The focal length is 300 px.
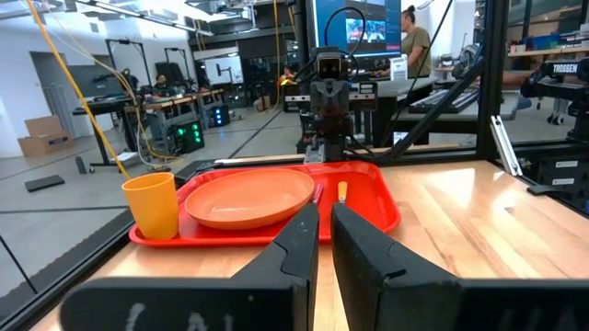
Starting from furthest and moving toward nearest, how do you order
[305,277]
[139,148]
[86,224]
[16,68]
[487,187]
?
[16,68], [139,148], [86,224], [487,187], [305,277]

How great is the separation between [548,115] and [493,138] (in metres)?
4.97

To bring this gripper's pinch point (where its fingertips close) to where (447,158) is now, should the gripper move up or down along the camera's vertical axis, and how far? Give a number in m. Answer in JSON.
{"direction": "up", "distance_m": 0.043}

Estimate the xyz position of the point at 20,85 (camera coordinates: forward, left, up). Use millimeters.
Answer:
(5308, 4967, 1486)

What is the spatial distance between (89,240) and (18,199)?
2129 millimetres

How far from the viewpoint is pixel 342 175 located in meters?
0.71

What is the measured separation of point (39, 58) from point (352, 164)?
23.247 ft

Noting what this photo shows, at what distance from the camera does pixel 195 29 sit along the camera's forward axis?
574.8cm

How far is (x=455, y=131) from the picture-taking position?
0.93 m

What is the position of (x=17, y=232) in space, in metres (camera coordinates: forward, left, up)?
(2.689, 2.550, -0.580)

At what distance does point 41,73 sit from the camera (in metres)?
5.47

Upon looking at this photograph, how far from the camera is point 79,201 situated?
10.833 feet

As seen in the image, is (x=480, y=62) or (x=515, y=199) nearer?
(x=515, y=199)

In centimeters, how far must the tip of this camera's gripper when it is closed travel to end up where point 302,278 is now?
5.3

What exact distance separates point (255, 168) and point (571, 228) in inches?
24.22

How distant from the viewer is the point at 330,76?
0.60m

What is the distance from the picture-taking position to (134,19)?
5.57 meters

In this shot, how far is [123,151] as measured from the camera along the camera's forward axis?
489.8cm

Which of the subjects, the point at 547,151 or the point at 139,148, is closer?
the point at 547,151

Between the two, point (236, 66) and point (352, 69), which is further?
point (236, 66)

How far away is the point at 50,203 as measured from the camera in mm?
3335

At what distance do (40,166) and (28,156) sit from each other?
3.230ft

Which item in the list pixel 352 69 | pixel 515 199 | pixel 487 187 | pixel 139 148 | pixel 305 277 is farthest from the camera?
pixel 139 148

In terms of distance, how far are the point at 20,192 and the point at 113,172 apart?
1074mm

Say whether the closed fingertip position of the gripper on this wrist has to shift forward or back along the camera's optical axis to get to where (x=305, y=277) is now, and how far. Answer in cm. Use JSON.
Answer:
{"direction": "back", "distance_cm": 5.1}

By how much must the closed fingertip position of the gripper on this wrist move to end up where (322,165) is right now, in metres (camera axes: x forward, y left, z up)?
(0.634, -0.053, 0.028)

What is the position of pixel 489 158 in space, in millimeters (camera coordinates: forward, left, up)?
(712, -462, 24)
